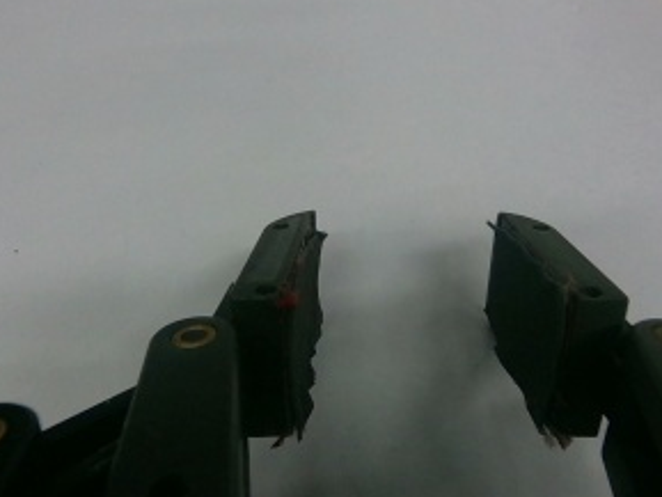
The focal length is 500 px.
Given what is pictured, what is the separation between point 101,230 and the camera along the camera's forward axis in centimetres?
13.8

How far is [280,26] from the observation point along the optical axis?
17.3cm

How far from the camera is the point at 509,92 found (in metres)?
0.15

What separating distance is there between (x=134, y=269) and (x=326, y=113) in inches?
2.82

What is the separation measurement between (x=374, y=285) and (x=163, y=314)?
0.174 ft

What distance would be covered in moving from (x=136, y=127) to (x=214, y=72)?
3.1 cm

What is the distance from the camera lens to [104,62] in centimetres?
16.9

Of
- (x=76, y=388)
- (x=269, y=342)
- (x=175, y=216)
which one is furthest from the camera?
(x=175, y=216)

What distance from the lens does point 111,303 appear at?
12.8 centimetres

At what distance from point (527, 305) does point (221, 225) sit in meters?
0.08

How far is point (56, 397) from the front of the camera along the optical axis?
117 millimetres

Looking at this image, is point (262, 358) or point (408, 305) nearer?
point (262, 358)

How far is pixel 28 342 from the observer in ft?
0.41

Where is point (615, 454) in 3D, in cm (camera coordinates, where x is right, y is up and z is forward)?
(4.0, -2.9, 6.7)

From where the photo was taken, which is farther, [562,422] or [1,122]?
[1,122]

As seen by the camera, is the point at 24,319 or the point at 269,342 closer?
the point at 269,342

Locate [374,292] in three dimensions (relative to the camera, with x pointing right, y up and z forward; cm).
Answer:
(1.1, -1.1, 12.6)

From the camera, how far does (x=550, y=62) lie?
16.1cm

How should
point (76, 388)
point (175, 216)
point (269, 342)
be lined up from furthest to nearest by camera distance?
point (175, 216) > point (76, 388) > point (269, 342)

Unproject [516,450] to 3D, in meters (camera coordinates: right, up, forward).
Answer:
(0.040, -0.044, 0.106)

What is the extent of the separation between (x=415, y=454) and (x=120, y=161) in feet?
0.37

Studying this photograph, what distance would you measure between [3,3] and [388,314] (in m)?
0.18

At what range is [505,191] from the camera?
138mm
